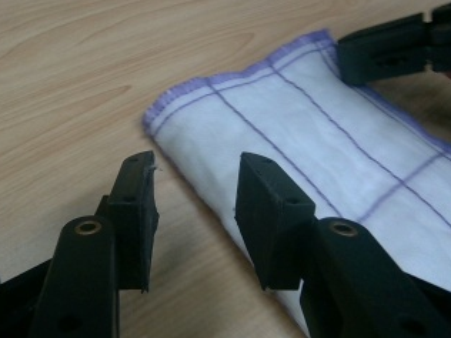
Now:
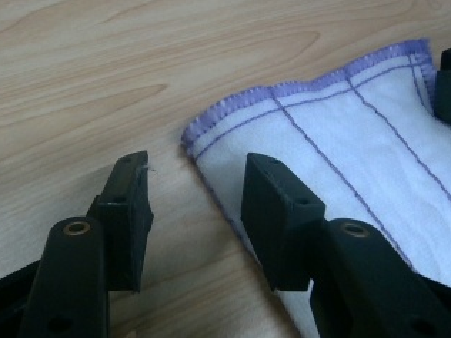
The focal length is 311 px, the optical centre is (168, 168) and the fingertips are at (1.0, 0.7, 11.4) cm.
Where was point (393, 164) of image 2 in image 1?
[307, 123]
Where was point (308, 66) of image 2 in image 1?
[245, 60]
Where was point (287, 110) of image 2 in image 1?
[221, 93]
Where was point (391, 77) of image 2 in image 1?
[306, 60]
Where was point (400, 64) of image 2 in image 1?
[310, 49]
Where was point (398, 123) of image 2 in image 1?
[314, 93]
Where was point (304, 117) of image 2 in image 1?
[235, 97]
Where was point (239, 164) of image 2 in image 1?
[186, 134]
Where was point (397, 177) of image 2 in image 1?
[311, 132]
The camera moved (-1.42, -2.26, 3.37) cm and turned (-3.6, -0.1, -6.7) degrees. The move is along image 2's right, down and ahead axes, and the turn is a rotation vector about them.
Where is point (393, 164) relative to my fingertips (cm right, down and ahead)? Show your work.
Match in image 1: (307, 123)
Lens distortion: small
Corrected for the turn = (307, 123) rotated by (3.6, 0.1, 6.7) degrees = (314, 120)
Shift in x = 314 - 393 = -79 px
Pixels from centre = 314 - 168 = 146 px
Depth = (focal length × move right - pixels from centre × move ahead) / shift = (311 × (-1.42) - 146 × 3.37) / (-79) = (-441.62 - 492.02) / (-79) = -933.64 / (-79) = 11.8 cm
Right of the camera = (x - centre x) × depth / focal length = (393 - 168) × 11.8 / 311 = 8.5 cm
Down from the camera = (y - centre y) × depth / focal length = (164 - 168) × 11.8 / 311 = -0.2 cm
From the fingertips = (right, down, depth) - fingertips = (8.5, -0.2, 11.8) - (1.0, 0.7, 11.4) = (7.5, -0.9, 0.4) cm
Between the fingers? no
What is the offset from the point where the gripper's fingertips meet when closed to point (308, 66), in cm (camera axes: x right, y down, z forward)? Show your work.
Match in image 1: (245, 60)
Lens distortion: small
Corrected for the turn = (245, 60) rotated by (3.6, 0.1, 6.7) degrees = (261, 48)
Shift in x = 261 - 308 = -47 px
Pixels from centre = 261 - 168 = 93 px
Depth = (focal length × move right - pixels from centre × move ahead) / shift = (311 × (-1.42) - 93 × 3.37) / (-47) = (-441.62 - 313.41) / (-47) = -755.03 / (-47) = 16.1 cm
Right of the camera = (x - centre x) × depth / focal length = (308 - 168) × 16.1 / 311 = 7.2 cm
Down from the camera = (y - centre y) × depth / focal length = (66 - 168) × 16.1 / 311 = -5.3 cm
From the fingertips = (right, down, depth) - fingertips = (7.2, -5.3, 16.1) - (1.0, 0.7, 11.4) = (6.2, -6.0, 4.7) cm
Between the fingers? no
